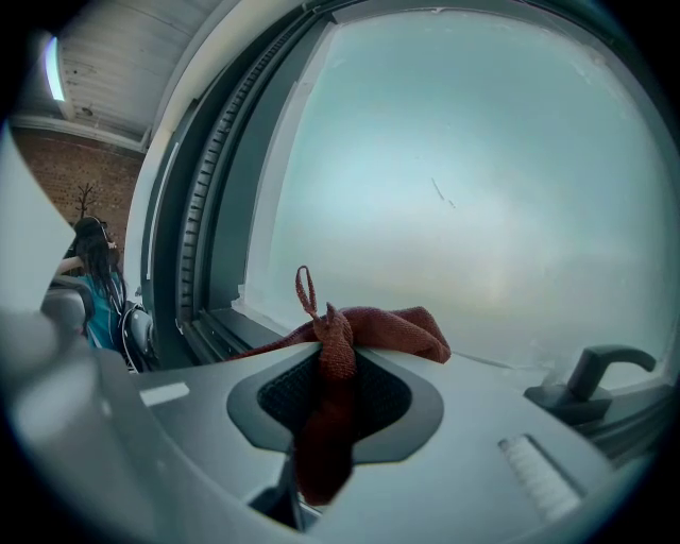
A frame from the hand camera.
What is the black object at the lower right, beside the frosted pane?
It is a window handle.
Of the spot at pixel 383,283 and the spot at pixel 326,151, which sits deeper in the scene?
It would be the spot at pixel 326,151.
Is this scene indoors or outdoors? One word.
Indoors
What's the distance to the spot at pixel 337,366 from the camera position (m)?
It's 0.086 metres away.
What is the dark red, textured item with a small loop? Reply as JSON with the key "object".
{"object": "cloth"}
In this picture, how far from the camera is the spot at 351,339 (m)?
Around 0.096 metres.
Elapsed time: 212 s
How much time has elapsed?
The elapsed time is 212 seconds.
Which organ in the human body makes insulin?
The pancreas makes insulin.
